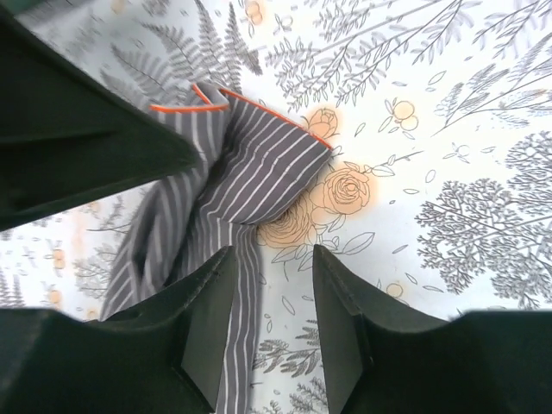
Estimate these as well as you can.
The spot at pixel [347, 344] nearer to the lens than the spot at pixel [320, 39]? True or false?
true
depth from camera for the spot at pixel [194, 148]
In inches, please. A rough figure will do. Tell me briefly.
6 inches.
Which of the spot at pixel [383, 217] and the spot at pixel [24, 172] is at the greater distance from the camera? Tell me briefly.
I'd go with the spot at pixel [383, 217].
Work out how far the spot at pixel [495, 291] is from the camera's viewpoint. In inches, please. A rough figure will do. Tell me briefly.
Its depth is about 7 inches.
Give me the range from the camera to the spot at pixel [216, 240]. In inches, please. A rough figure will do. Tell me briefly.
Close to 7 inches.
